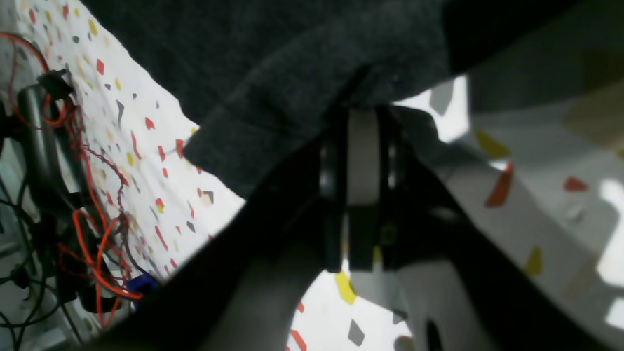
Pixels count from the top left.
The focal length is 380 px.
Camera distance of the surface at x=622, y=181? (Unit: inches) Approximately 2.8 inches.
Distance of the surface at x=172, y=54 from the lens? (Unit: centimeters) Roughly 18.4 centimeters from the viewpoint.
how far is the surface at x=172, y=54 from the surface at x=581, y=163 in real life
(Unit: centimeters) Looks like 17.2 centimeters.
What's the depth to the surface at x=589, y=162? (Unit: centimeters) Its depth is about 7.5 centimeters.
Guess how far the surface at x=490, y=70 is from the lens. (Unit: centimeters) Around 8.5 centimeters.
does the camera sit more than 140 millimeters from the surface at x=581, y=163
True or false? False.
